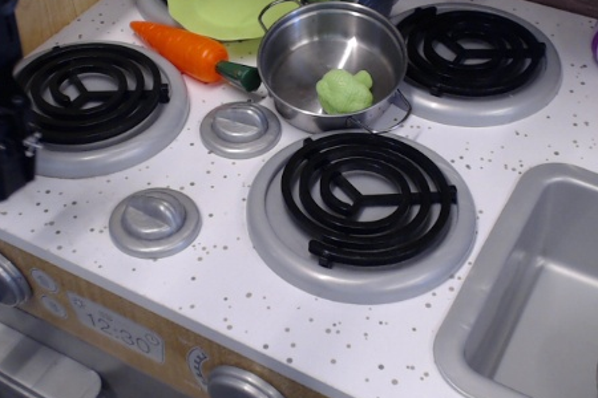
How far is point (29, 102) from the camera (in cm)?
38.6
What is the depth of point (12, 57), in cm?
41.5
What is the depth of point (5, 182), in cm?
41.3
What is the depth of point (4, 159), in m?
0.403
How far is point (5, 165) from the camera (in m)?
0.405
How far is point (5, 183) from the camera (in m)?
0.414
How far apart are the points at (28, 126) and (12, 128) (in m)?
0.010
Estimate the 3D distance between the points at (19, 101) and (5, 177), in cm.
4.6
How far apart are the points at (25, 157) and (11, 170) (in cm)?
1.1
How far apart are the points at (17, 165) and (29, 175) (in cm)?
1.1
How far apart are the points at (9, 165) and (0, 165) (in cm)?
1.8
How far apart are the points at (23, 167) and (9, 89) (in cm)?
5.2
